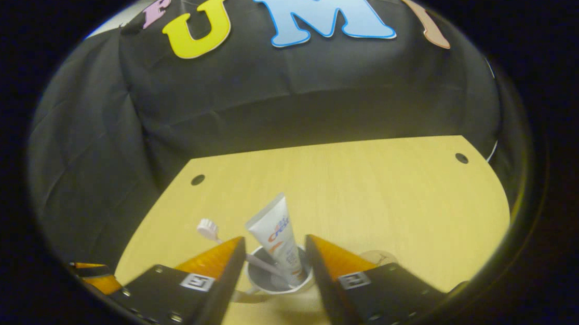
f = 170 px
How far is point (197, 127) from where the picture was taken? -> Roughly 0.58m
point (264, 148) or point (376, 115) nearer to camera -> Point (376, 115)
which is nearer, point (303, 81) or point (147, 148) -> Point (303, 81)
